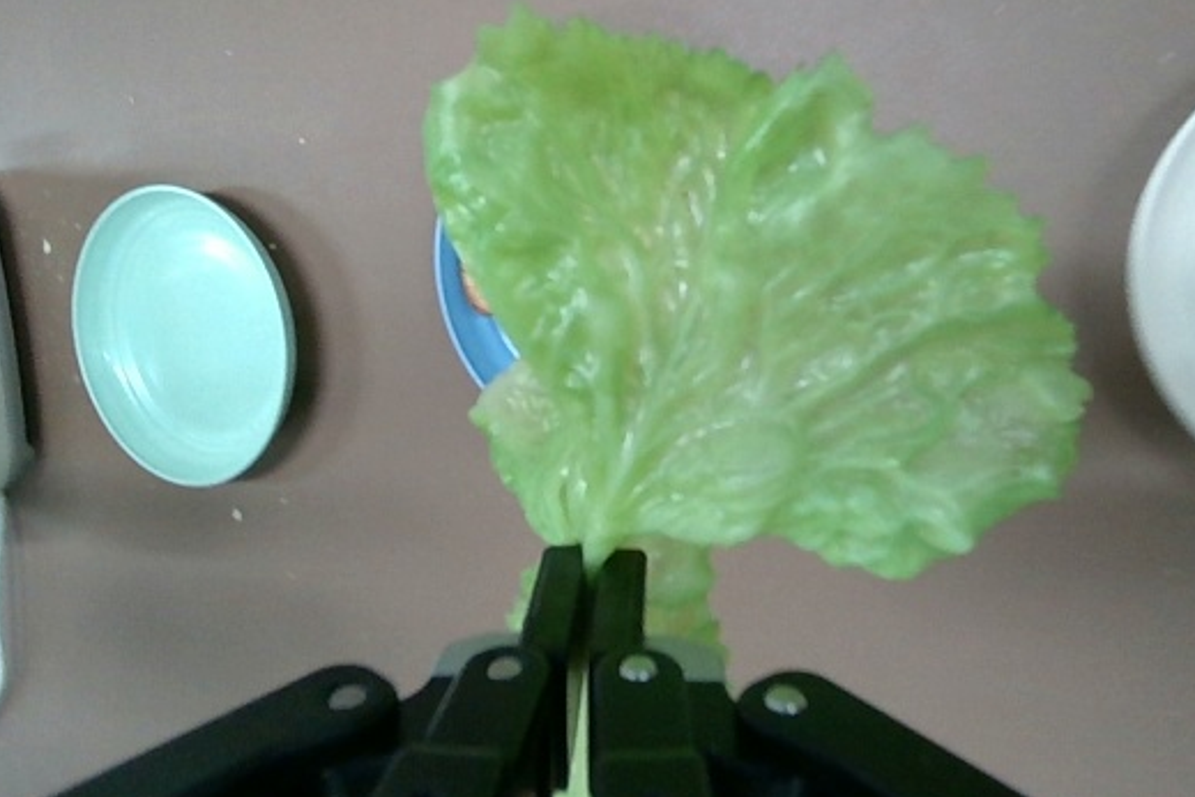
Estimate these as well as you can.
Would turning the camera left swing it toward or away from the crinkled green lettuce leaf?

away from

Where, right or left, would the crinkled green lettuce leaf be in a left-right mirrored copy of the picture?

left

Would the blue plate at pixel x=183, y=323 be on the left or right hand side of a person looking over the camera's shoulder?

left

